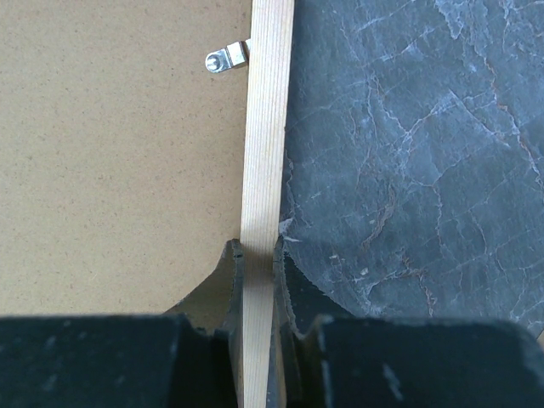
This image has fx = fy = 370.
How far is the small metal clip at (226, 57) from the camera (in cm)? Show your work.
Actual size: about 1.8 cm
Edge pixels: (206, 66), (249, 49)
Size in the image = sqrt((249 - 206)^2 + (66 - 49)^2) = 46 px
Distance from the camera = focal length * actual size / size in the image = 370 * 1.8 / 46 = 14.5 cm
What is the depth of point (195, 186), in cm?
15.3
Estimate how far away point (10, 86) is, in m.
0.15
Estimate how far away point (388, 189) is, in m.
0.16
